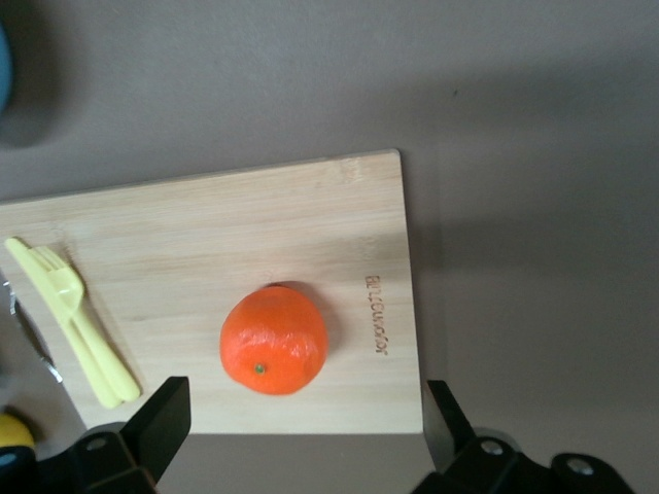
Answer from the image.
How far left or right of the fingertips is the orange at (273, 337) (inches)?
1.1 inches left
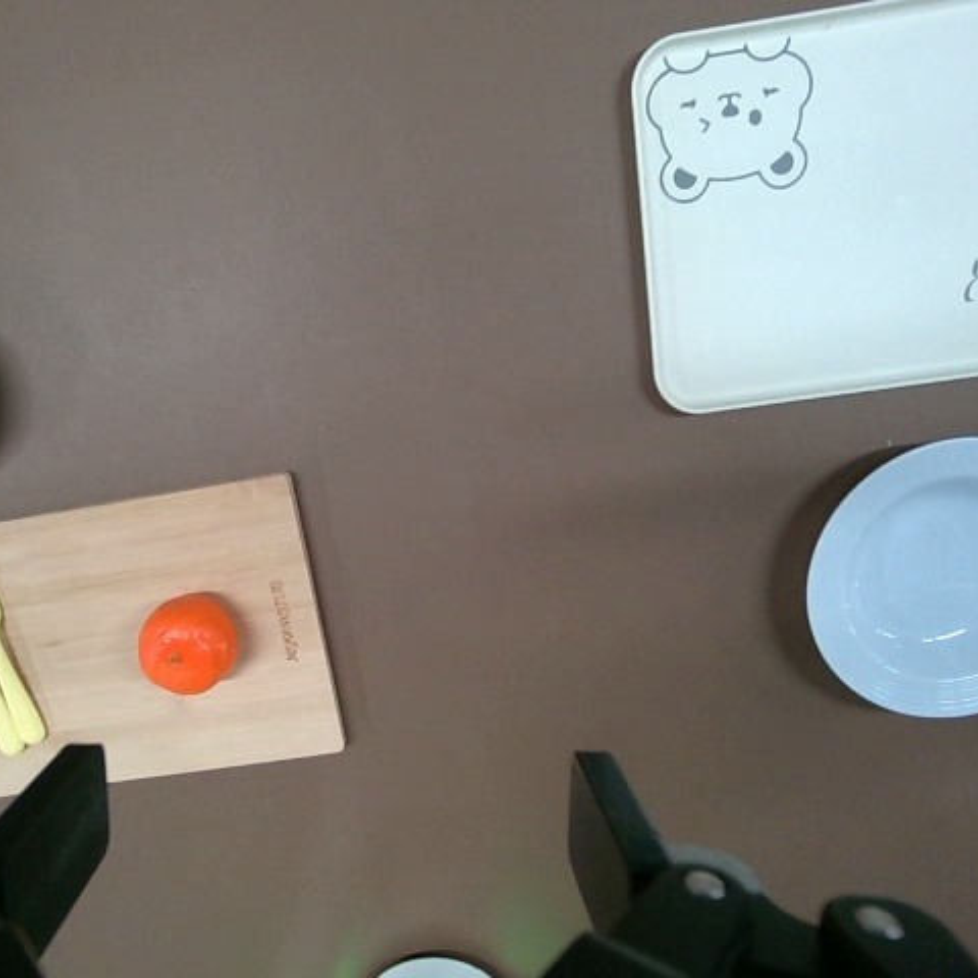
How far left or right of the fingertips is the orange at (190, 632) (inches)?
5.5 inches left
